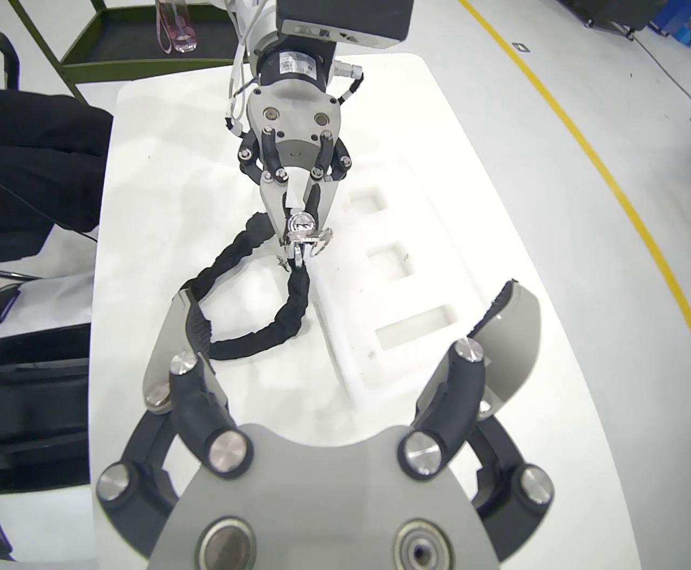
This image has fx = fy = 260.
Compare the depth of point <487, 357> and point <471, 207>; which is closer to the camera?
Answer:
Point <487, 357>.
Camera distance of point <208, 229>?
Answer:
35.5 centimetres.
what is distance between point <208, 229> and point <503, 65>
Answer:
214.4 centimetres.
